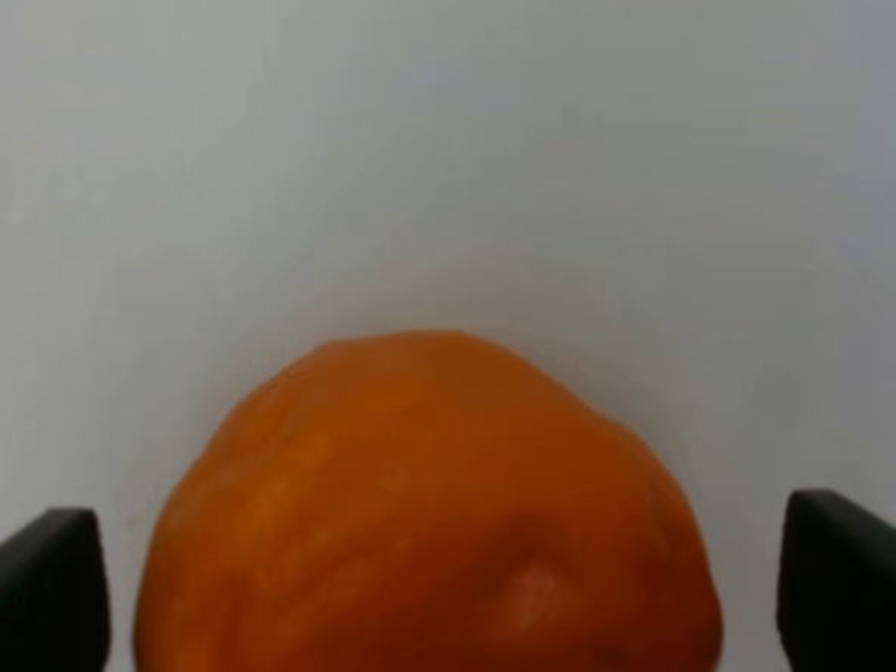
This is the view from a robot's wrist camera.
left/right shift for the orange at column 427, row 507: Left by 0.3 cm.
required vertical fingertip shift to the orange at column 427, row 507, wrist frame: Up by 1.9 cm.
